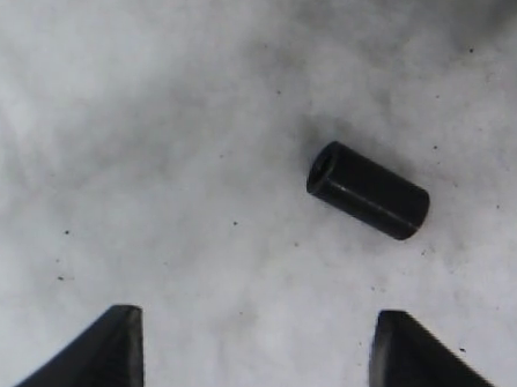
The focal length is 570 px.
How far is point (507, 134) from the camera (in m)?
0.178
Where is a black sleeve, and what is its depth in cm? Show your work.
Pixel: (366, 190)
Endpoints: (313, 161), (422, 222)
Apparent size = √((422 − 313)² + (222 − 161)²) = 125 px
Real size ≈ 3.6 cm
Distance = focal length × real size / apparent size = 570 × 3.6 / 125 = 16.4 cm
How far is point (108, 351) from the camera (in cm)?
9.3
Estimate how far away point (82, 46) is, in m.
0.155
